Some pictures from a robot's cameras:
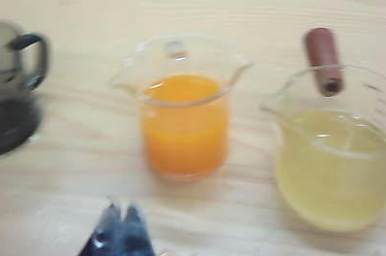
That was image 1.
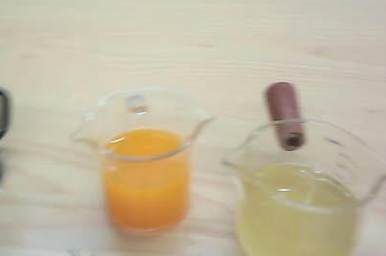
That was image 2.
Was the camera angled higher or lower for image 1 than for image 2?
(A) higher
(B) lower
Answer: B
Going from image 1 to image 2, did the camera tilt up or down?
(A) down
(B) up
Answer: B
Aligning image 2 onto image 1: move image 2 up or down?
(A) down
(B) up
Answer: B
